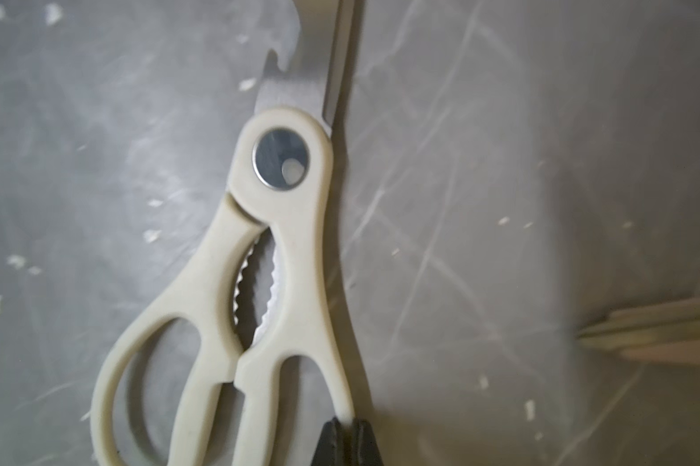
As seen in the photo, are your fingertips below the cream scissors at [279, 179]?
yes
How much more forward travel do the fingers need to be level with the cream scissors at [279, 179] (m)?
0.028m
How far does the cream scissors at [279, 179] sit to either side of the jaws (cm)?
left 1.9cm
